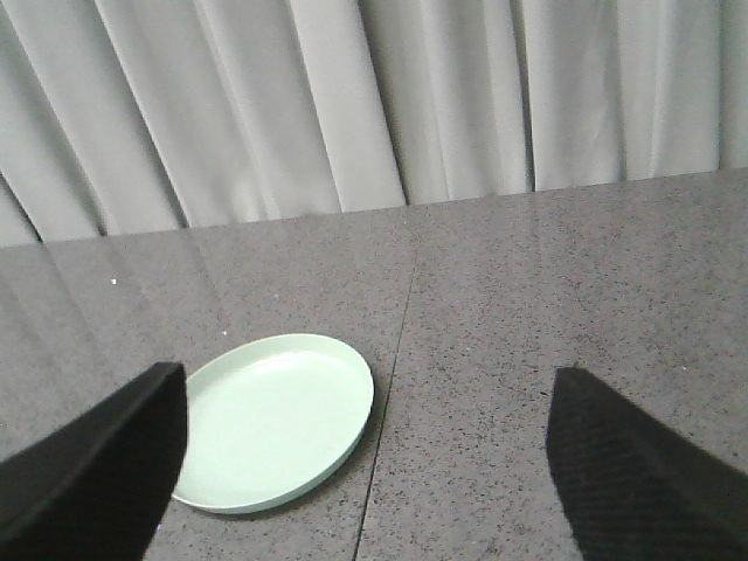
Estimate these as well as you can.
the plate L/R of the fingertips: left
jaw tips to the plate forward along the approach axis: 12.4 inches
